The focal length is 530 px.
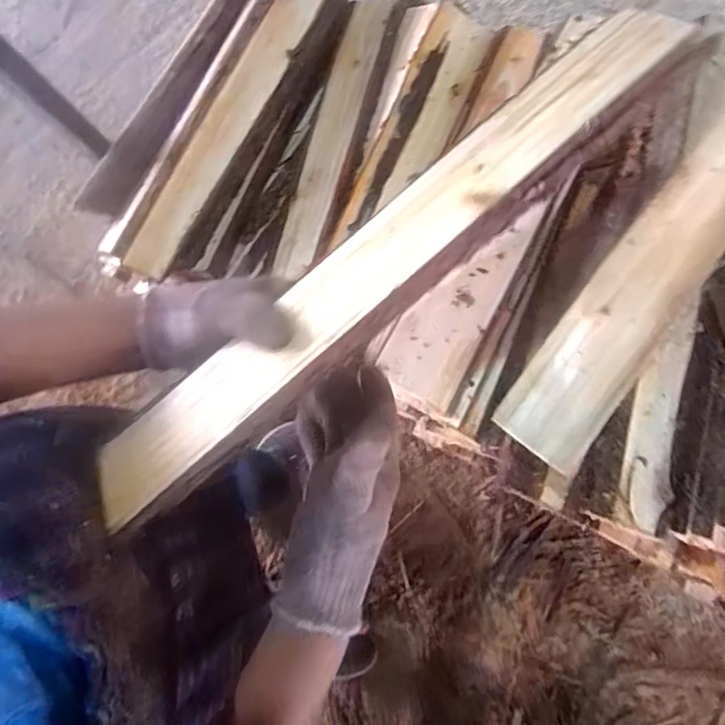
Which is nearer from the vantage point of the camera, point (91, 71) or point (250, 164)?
point (250, 164)

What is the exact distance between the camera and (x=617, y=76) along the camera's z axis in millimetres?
315

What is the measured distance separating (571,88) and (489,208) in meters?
0.110

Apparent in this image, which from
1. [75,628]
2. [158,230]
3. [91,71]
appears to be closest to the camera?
[75,628]

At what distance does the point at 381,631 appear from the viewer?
133.8cm

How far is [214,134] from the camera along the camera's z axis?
61.3 centimetres

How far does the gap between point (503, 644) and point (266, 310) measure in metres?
1.218

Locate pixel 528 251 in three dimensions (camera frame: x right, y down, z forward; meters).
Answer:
(0.165, -0.113, 0.510)

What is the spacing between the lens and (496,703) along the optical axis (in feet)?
4.263

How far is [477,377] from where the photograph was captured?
0.508 metres

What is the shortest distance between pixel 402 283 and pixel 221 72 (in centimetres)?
47.5

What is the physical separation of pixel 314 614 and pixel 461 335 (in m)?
0.258

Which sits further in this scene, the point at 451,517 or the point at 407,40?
the point at 451,517

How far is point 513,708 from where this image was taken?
1.297m

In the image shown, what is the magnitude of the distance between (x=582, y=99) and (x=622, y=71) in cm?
3.2

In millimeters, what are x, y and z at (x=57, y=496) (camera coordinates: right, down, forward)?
(-179, 74, 342)

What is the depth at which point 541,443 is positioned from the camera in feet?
1.400

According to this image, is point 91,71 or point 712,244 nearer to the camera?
point 712,244

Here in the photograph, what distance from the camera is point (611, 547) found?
4.451 ft

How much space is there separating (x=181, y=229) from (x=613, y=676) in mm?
1311

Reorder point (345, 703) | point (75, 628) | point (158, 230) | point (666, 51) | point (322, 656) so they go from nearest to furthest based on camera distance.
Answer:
point (75, 628) < point (666, 51) < point (322, 656) < point (158, 230) < point (345, 703)

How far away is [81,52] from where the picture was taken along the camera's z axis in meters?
1.468

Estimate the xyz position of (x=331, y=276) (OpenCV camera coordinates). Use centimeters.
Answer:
(-2.1, -6.4, 37.2)
